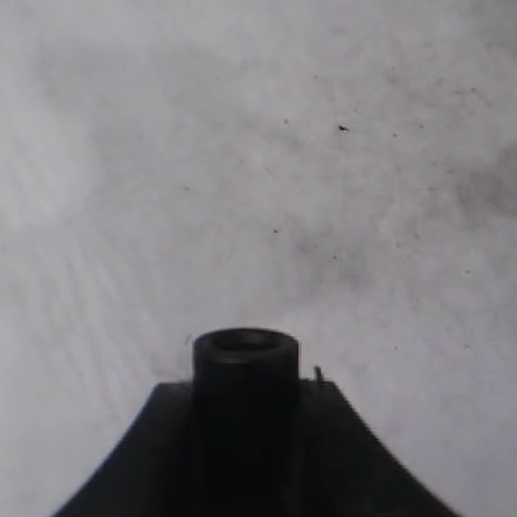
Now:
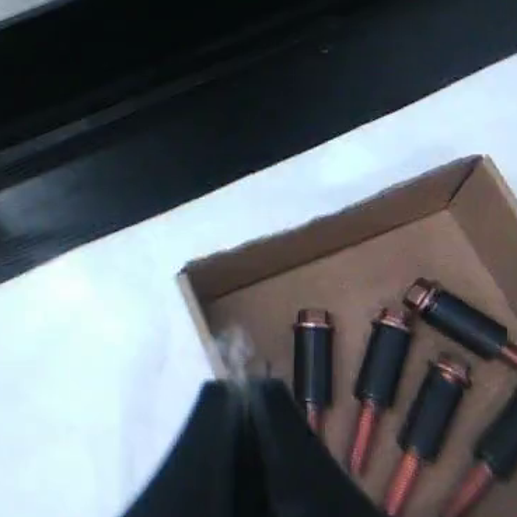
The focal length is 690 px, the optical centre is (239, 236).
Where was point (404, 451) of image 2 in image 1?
out of view
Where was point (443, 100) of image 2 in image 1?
out of view
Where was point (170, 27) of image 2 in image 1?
out of view
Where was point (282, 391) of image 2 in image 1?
on the gripper
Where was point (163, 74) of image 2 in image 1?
out of view
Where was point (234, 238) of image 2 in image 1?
out of view
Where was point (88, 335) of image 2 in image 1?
out of view
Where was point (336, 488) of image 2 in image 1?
on the gripper
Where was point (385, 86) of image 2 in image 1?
out of view
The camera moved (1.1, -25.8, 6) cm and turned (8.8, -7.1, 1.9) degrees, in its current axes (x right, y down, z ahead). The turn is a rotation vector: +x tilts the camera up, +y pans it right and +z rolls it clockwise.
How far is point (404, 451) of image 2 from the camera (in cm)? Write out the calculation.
Same point in image 1: out of view, so can't triangulate
Depth ≈ 32.0 cm
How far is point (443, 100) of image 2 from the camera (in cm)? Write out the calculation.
Same point in image 1: out of view, so can't triangulate
Depth ≈ 39.4 cm
